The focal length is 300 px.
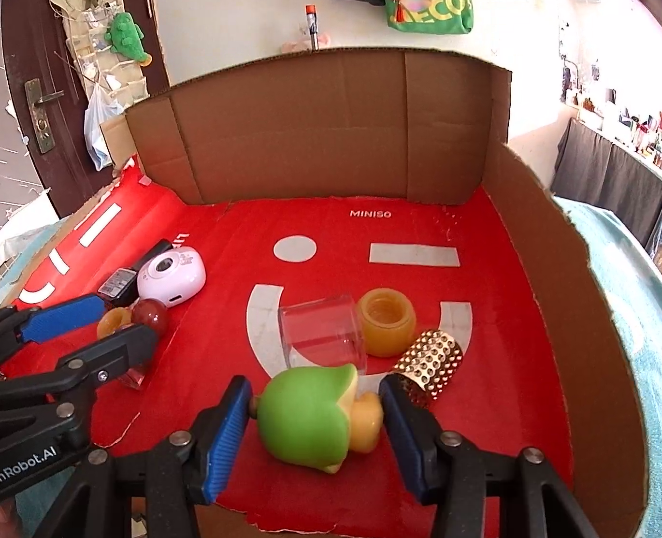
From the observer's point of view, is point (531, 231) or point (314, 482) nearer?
point (314, 482)

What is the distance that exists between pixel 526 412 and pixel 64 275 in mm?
342

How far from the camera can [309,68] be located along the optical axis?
0.645 ft

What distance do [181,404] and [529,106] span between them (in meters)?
1.499

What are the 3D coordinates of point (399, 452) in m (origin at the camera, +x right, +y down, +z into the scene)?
(0.023, 0.059, 0.081)

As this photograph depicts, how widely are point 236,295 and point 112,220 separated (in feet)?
0.583

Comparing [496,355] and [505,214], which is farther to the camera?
[505,214]

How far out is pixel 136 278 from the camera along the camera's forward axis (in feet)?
0.614

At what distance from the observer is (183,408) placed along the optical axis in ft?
0.420

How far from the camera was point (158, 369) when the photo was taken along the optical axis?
0.146 meters

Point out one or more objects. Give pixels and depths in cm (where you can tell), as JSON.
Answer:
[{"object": "gold perforated cylinder", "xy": [429, 365], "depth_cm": 11.7}, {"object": "teal cloth", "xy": [652, 357]}, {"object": "amber cup", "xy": [386, 321], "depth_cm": 14.8}, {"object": "clear glass", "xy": [321, 335]}, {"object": "red sheet", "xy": [482, 406], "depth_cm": 11.8}]

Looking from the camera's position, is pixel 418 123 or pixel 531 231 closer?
pixel 531 231

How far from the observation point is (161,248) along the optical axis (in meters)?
0.219

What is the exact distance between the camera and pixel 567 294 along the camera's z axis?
0.100m

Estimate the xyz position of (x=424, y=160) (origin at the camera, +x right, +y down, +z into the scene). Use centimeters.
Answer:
(7.9, -9.4, 23.1)

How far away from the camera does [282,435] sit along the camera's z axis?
89 millimetres

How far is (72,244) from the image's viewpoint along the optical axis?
0.194 m

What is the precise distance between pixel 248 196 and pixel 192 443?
0.258m
